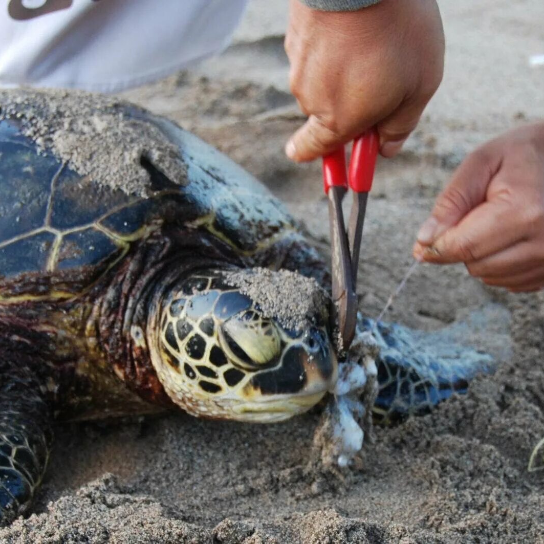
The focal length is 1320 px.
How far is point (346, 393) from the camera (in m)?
0.796
